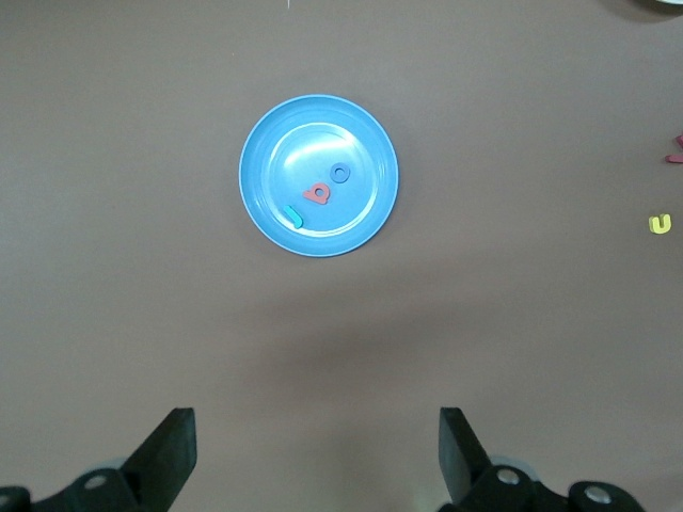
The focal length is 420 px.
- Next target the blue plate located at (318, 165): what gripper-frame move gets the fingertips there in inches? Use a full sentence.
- 0.9 in to the left, 5.9 in up and 14.8 in forward to get there.
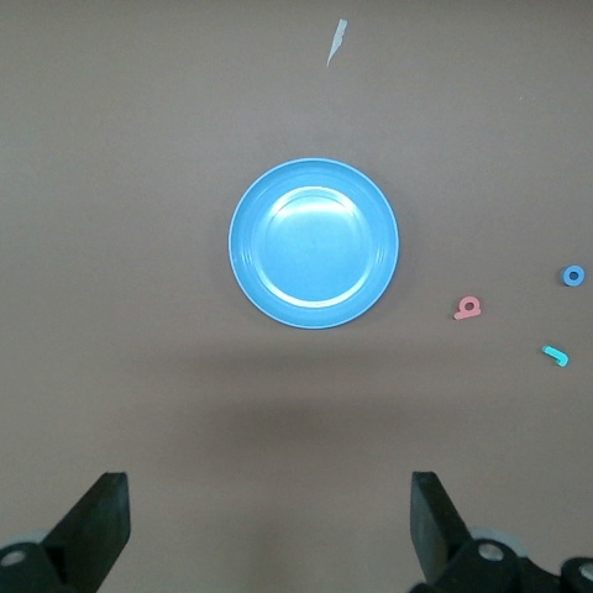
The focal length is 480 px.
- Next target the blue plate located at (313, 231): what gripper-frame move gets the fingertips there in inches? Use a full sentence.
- 0.9 in to the right, 4.3 in up and 16.6 in forward to get there.
